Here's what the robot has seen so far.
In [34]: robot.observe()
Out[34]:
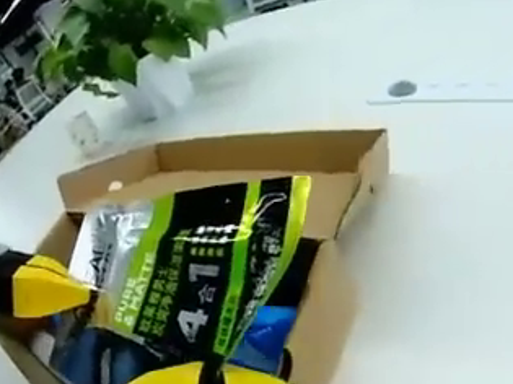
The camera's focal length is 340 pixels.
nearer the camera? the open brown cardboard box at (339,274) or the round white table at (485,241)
Looking at the open brown cardboard box at (339,274) and the round white table at (485,241), what sits nearer the lens is the open brown cardboard box.

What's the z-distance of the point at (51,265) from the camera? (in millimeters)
The camera's distance to the point at (51,265) comes out to 183 millimeters.

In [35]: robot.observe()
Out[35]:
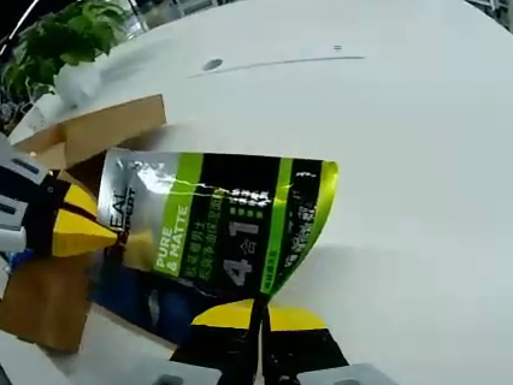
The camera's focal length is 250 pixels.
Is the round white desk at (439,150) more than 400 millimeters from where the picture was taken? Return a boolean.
False

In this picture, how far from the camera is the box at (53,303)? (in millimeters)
The depth at the box at (53,303) is 149 millimeters.

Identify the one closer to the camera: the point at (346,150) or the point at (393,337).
In this photo, of the point at (346,150) and the point at (393,337), the one closer to the camera is the point at (393,337).

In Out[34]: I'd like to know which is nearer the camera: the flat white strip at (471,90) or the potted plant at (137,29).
When the flat white strip at (471,90) and the potted plant at (137,29) are compared by distance to the camera, the closer is the flat white strip.

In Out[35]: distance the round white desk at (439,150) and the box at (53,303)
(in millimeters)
From the round white desk at (439,150) to the box at (53,303) it is 363 millimeters.

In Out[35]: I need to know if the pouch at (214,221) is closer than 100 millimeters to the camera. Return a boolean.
False

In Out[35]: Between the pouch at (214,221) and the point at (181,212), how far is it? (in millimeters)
Going straight from the point at (181,212) to the pouch at (214,221) covers 23 millimeters.

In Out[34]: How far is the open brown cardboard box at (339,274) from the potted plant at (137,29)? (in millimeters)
The Euclidean distance from the open brown cardboard box at (339,274) to the potted plant at (137,29) measures 528 millimeters.

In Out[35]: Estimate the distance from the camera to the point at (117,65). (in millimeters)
The depth of the point at (117,65) is 683 millimeters.

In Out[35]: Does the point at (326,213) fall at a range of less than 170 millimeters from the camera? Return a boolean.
True

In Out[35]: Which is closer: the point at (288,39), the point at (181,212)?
Of the two, the point at (288,39) and the point at (181,212), the one nearest the camera is the point at (181,212).

